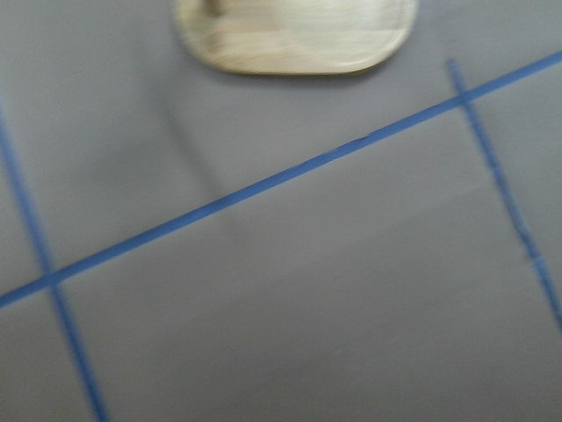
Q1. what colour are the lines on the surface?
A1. Blue

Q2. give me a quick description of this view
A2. A blurry view of a grey surface marked with crossing blue lines, with part of a pale, yellowish round-cornered object at the top edge.

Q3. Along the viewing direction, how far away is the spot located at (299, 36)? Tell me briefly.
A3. The spot located at (299, 36) sits about 375 millimeters away.

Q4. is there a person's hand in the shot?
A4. No, there's no hand in view.

